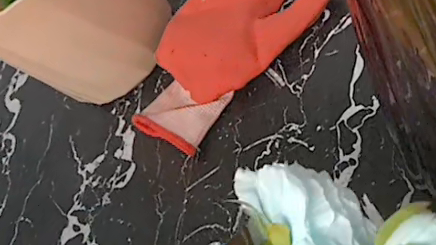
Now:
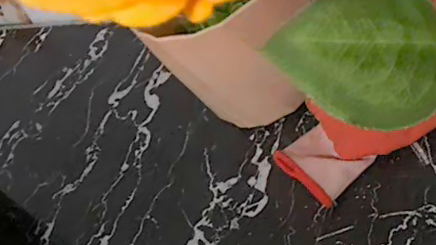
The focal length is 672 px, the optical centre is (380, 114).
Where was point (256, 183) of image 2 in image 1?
[122, 154]
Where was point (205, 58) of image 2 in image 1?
[24, 35]
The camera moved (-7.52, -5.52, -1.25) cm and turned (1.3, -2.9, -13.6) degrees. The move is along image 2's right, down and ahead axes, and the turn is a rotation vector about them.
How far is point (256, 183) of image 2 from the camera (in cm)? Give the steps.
Same point in image 1: (122, 154)
Lens distortion: small, but non-square pixels can throw off triangulation
Estimated depth ≈ 53.5 cm
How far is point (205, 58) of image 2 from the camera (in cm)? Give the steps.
Same point in image 1: (24, 35)
Lens distortion: small, but non-square pixels can throw off triangulation
Estimated depth ≈ 49.1 cm
